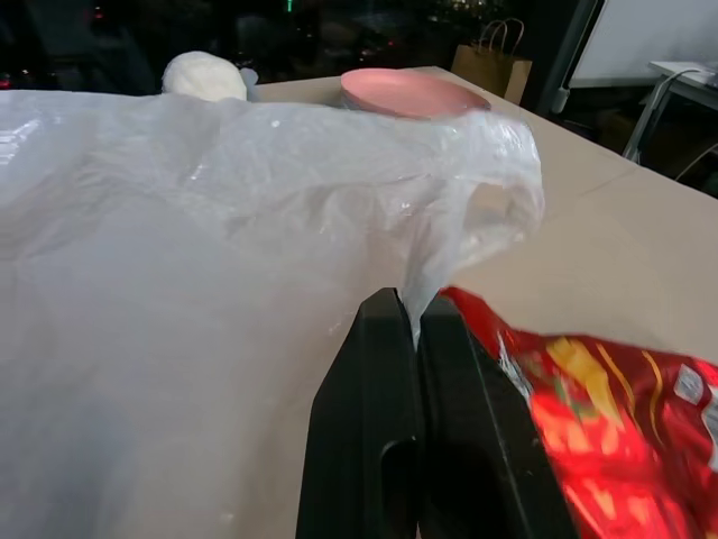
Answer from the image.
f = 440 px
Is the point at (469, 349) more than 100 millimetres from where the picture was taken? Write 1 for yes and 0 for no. 0
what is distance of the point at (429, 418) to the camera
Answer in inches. about 2.3 inches
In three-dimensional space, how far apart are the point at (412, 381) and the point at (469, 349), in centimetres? about 1.1 centimetres
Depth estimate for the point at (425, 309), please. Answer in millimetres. about 77 millimetres
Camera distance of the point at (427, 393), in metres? about 0.061 metres
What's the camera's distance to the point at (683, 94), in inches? about 40.8 inches
